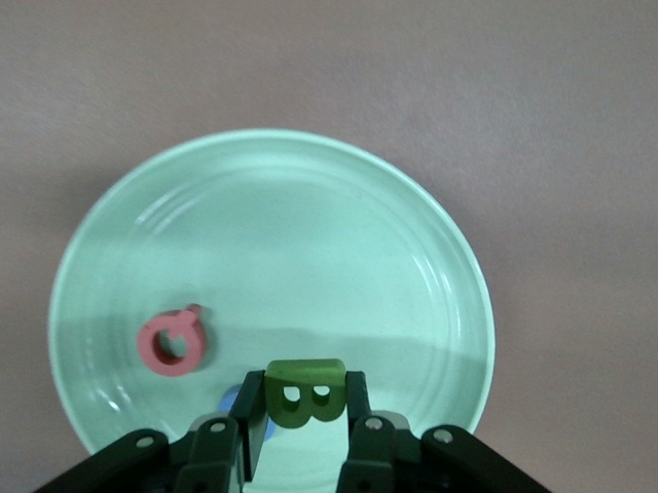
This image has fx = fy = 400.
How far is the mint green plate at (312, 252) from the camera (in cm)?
17.2
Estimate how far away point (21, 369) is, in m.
0.207
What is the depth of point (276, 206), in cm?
18.4
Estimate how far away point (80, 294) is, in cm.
17.8
